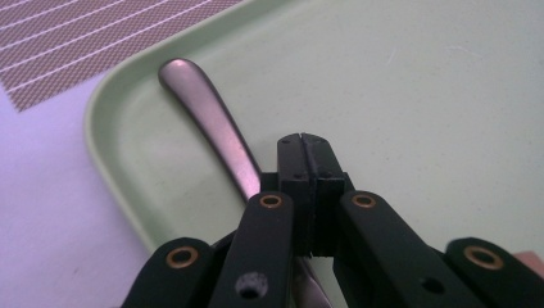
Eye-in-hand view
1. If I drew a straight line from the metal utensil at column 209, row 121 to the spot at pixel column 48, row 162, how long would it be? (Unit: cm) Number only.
6.7
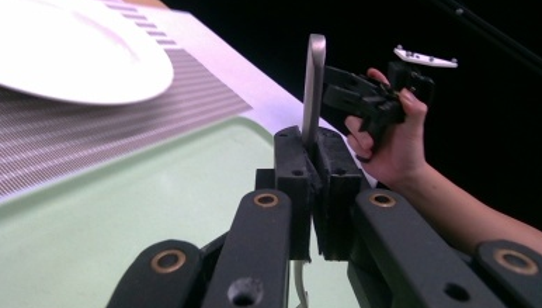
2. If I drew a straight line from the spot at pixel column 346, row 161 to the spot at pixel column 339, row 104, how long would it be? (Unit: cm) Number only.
30.0
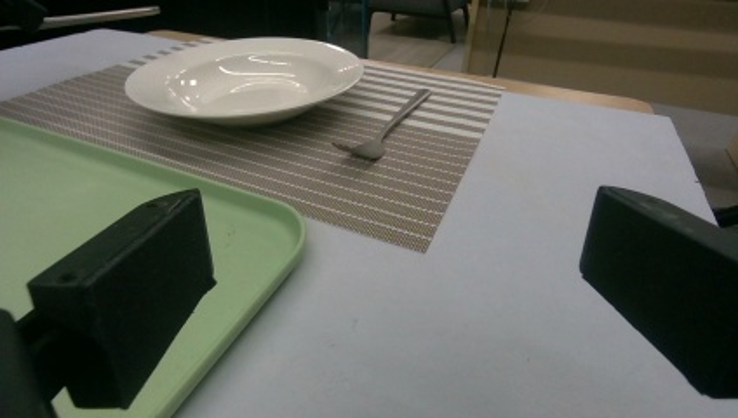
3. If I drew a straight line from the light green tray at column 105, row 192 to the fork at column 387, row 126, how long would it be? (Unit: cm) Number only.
21.9
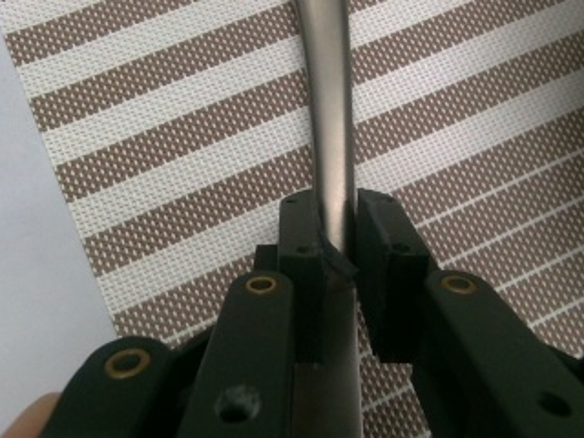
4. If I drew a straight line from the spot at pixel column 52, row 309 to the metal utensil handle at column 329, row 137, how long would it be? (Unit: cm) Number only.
8.7
